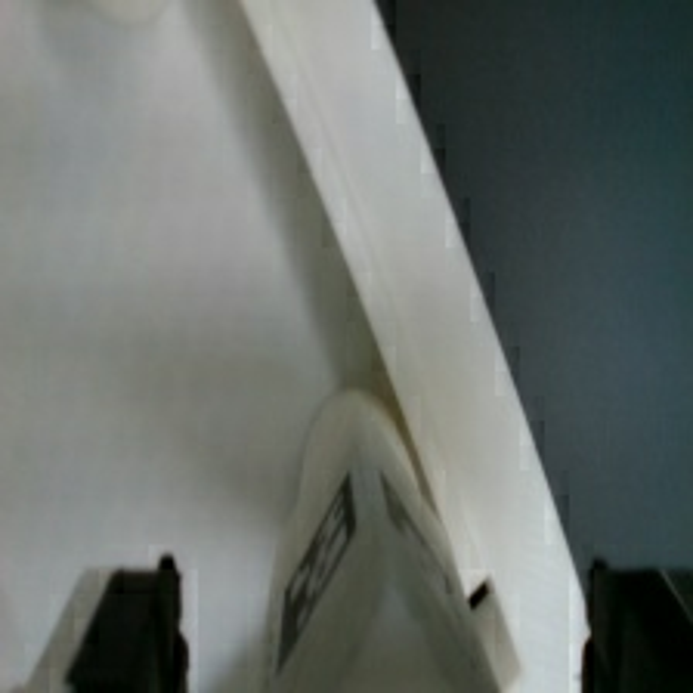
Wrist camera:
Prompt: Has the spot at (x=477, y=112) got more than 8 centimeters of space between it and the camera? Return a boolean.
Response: True

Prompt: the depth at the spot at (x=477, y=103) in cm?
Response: ~15 centimeters.

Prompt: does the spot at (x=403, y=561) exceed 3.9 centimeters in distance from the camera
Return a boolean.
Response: True

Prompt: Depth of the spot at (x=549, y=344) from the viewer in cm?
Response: ~16 centimeters.

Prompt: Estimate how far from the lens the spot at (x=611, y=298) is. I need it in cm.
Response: ~16 centimeters.

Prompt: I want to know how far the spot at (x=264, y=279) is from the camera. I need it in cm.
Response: ~15 centimeters.

